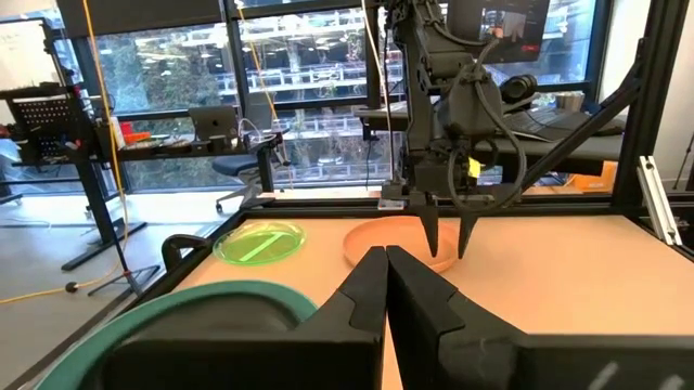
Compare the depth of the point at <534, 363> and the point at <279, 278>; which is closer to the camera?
The point at <534, 363>

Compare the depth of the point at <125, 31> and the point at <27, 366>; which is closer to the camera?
The point at <27, 366>

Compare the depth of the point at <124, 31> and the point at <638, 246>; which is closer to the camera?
The point at <638, 246>

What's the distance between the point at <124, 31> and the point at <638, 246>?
3.73 meters

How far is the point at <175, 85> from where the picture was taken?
3.19 meters

